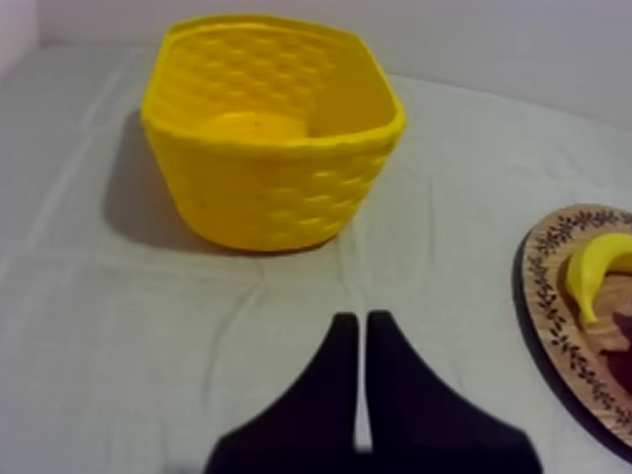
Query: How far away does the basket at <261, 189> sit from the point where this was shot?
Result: 0.320 meters
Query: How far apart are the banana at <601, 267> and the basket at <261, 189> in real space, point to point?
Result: 0.299 meters
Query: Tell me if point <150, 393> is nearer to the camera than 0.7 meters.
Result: yes
